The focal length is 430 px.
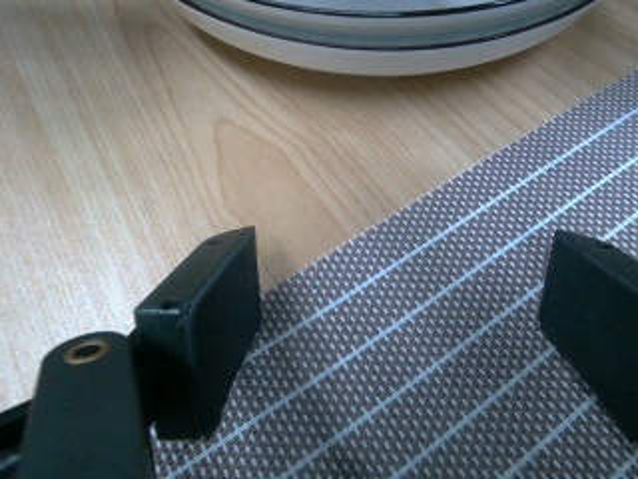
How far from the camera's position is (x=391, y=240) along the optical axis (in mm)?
114

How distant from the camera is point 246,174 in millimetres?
129

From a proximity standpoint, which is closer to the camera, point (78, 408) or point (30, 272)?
point (78, 408)

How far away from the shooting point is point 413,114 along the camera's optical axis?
0.14 meters

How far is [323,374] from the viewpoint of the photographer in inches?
3.89

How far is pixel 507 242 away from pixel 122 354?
0.09 metres

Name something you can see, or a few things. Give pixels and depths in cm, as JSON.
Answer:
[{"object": "bare bench", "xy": [64, 150], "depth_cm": 13.9}]

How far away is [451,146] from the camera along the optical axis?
12.8 centimetres

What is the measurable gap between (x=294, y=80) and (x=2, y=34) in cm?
11.2

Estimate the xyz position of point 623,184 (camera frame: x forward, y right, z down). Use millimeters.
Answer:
(116, 87, -16)

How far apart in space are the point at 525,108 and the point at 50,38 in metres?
0.17

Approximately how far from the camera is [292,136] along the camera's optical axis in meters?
0.13

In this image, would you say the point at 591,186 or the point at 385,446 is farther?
the point at 591,186

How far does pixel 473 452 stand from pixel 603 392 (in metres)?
0.03

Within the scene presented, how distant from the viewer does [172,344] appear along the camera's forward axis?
0.07 m

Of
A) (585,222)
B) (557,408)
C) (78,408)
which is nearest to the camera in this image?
(78,408)

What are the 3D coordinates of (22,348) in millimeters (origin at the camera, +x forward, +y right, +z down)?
(109, -70, 26)

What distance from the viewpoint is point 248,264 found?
0.286 feet
